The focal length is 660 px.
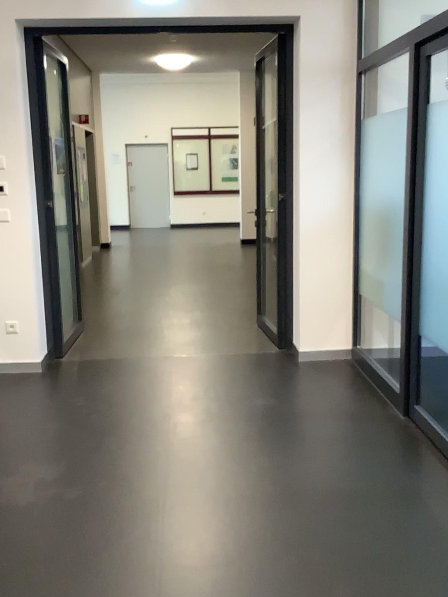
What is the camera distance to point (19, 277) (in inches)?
182

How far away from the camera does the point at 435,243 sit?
3573 millimetres

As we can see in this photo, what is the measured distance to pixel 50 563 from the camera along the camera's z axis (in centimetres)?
249

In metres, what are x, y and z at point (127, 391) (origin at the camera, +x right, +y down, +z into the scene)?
(-0.63, 0.60, 4.31)

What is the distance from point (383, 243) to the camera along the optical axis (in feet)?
15.5

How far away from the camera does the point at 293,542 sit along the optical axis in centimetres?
260

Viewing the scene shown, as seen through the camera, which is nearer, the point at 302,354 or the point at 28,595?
the point at 28,595

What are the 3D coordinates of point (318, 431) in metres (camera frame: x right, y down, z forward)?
(0.52, 0.73, 3.64)

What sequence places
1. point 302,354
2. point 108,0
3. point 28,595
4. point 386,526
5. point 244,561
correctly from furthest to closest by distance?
point 302,354
point 108,0
point 386,526
point 244,561
point 28,595

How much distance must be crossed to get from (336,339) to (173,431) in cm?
175

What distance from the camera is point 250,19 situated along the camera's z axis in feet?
14.7

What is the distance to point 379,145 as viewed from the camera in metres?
4.60

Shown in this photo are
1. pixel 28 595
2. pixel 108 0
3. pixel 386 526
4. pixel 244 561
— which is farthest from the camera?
pixel 108 0

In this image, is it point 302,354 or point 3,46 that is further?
point 302,354

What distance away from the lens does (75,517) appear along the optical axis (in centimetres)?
280

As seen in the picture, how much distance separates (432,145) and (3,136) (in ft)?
9.23

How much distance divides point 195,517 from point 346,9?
353cm

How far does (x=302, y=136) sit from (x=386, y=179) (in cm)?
65

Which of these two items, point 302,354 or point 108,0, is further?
point 302,354

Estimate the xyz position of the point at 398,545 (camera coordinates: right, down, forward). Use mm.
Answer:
(667, 946, 2557)

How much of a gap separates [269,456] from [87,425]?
43.1 inches

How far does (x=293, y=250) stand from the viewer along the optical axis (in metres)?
4.68

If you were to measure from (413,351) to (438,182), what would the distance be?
94cm
